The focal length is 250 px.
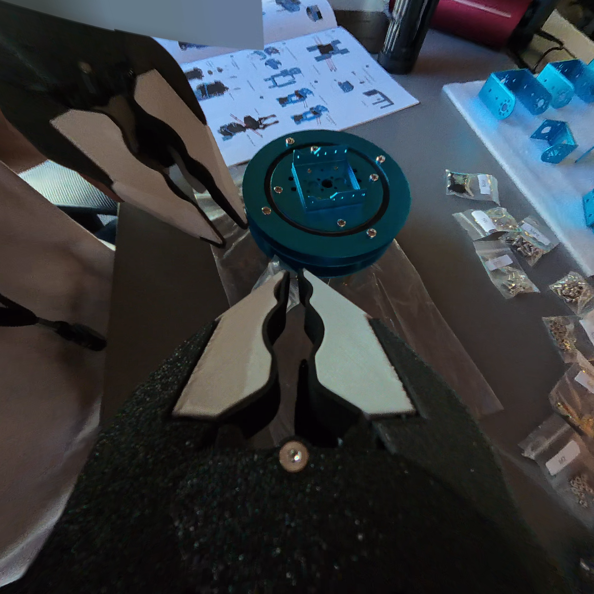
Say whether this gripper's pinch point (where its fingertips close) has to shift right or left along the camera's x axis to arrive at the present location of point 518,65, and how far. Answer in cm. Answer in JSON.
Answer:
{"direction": "right", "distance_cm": 34.9}

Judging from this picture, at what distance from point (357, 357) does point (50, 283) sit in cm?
24.6

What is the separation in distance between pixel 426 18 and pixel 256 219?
0.39 meters

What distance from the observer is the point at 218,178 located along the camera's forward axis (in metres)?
0.15

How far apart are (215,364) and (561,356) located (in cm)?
28.6

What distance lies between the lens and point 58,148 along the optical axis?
0.13 metres

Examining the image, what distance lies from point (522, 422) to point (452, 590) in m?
0.22

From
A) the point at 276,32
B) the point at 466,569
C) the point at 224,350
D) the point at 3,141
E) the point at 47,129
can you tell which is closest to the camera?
the point at 466,569

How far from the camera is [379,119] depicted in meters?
0.33

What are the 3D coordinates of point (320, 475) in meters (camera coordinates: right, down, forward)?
(0.005, 0.035, 0.049)

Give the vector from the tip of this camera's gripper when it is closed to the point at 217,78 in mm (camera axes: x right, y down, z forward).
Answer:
(-108, -284, 189)

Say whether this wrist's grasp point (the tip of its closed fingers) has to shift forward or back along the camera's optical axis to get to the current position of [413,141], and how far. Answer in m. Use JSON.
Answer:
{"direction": "forward", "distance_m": 0.160}

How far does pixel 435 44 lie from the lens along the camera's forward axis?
40.4 cm

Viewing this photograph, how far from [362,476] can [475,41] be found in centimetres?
64.1

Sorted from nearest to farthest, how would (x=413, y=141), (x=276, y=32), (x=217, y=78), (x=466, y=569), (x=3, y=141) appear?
(x=466, y=569)
(x=3, y=141)
(x=413, y=141)
(x=217, y=78)
(x=276, y=32)

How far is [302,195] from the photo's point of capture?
0.554 feet

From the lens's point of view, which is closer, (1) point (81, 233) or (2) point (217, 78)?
(1) point (81, 233)

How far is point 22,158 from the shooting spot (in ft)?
0.73

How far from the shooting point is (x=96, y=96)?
5.66 inches

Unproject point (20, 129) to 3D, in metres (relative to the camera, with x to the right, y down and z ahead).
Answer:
(-0.137, -0.083, 0.123)

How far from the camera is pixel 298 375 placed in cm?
19.8

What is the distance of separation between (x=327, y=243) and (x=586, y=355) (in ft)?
0.82

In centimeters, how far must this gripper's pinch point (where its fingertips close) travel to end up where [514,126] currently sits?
39.1

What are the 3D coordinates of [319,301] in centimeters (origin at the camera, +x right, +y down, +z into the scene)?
(0.9, 0.2, 10.5)

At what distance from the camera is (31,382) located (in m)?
0.17

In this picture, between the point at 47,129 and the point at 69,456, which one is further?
the point at 69,456

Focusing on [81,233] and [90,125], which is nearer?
[90,125]
